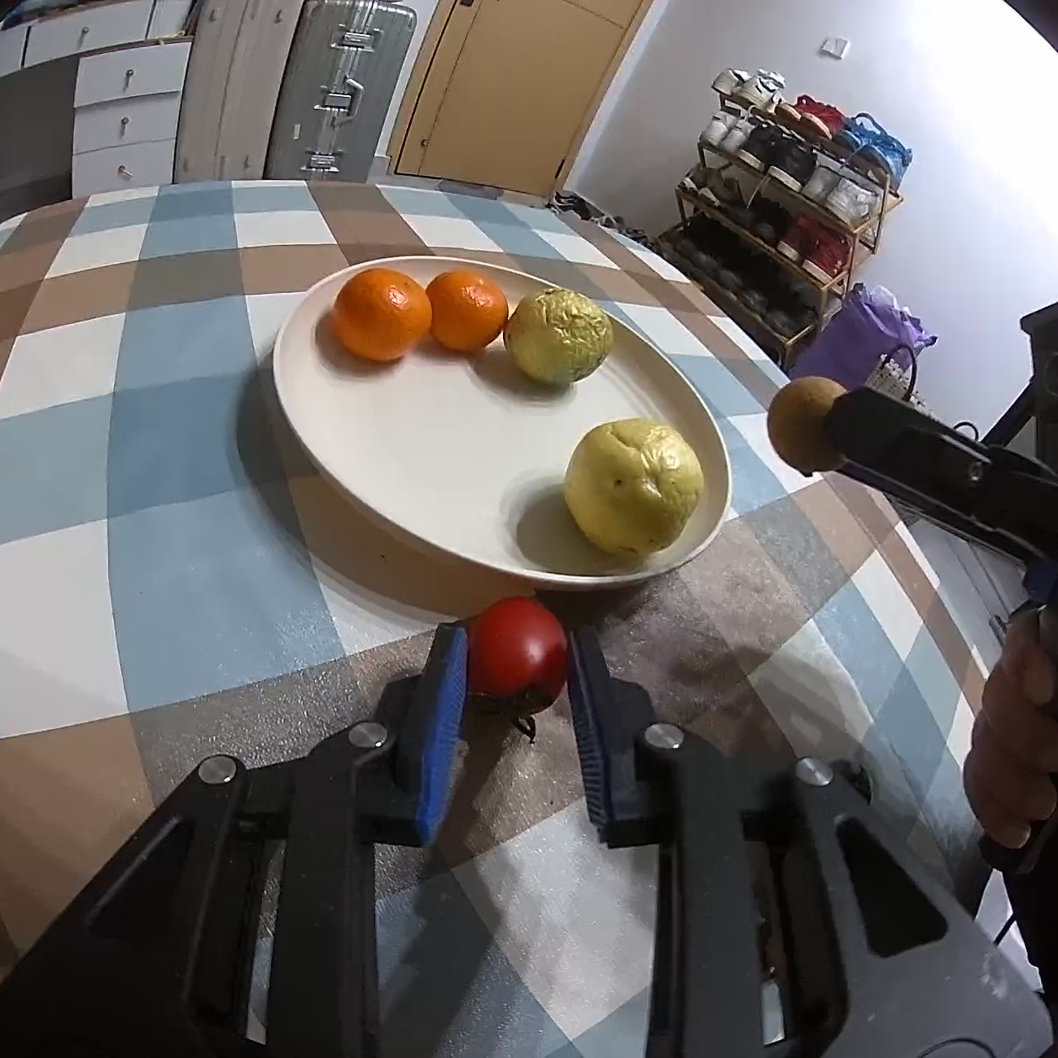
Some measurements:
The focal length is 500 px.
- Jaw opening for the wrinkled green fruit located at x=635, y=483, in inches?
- 1.9 in
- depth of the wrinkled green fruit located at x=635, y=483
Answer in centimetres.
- 17.2 cm
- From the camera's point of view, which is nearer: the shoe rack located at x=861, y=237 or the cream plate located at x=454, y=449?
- The cream plate
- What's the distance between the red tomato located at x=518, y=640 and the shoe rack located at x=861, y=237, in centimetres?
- 195.7 cm
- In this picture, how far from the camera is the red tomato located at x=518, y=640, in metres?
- 0.127 m
